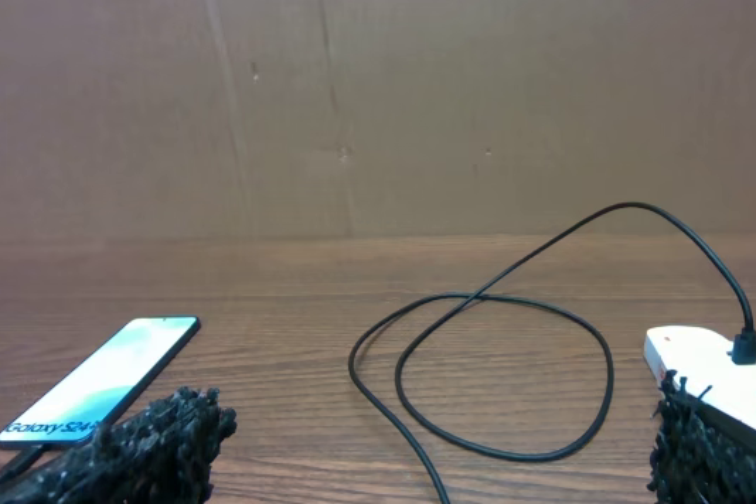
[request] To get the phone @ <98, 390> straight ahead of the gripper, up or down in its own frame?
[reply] down
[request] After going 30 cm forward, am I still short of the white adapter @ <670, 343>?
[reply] nope
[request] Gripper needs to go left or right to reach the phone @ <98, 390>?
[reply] left
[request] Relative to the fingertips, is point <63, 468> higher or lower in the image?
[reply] lower
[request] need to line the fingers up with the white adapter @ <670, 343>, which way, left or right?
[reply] right
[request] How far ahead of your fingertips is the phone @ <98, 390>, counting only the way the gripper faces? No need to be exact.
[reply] 22 cm
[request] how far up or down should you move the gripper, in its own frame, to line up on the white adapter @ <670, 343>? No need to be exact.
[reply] 15 cm down
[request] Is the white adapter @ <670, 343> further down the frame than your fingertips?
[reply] nope
